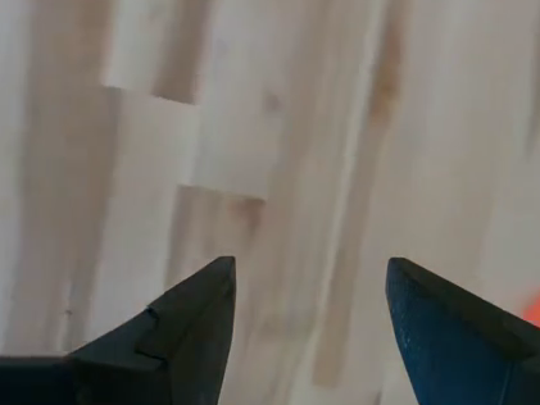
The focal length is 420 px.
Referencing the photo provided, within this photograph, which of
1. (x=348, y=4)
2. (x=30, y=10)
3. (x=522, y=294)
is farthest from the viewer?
(x=522, y=294)

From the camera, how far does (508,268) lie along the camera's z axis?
0.809ft

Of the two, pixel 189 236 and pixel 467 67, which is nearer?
pixel 189 236

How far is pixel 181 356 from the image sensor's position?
2.39 inches

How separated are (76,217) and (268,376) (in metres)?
0.129

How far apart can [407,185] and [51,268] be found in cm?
18.9

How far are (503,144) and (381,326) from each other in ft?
0.420

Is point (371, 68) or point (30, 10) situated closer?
point (30, 10)

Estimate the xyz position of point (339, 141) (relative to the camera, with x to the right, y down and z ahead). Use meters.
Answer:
(0.037, -0.033, 0.222)

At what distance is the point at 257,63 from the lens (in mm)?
211

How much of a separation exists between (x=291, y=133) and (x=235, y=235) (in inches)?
2.37

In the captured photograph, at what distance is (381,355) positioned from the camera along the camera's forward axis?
0.236 metres

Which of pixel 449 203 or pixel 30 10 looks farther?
pixel 449 203

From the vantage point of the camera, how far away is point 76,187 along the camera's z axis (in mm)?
200

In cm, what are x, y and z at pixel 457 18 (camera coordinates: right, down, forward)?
(10.5, -10.3, 22.9)

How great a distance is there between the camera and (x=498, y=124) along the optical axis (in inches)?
9.37

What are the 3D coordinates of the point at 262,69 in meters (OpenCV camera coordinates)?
(-0.004, -0.068, 0.212)

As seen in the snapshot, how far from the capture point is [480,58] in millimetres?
233

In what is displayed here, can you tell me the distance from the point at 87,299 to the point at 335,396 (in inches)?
5.65

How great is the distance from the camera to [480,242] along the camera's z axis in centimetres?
24.1

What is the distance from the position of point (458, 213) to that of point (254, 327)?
0.437 feet

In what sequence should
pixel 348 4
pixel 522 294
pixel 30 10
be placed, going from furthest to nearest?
pixel 522 294 > pixel 348 4 > pixel 30 10

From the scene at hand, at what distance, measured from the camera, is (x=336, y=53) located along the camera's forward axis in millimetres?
218
